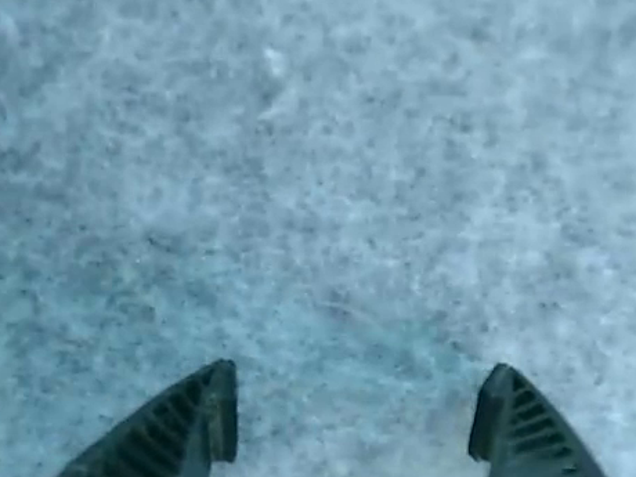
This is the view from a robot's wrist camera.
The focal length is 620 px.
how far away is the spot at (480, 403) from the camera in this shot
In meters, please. About 0.113m.
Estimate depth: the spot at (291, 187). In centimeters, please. About 11.8cm.
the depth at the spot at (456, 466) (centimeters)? About 12.3cm.
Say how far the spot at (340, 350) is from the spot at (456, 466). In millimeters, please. About 33mm.
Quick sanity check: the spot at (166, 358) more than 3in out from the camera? Yes.
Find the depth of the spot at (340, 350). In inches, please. About 4.7in.
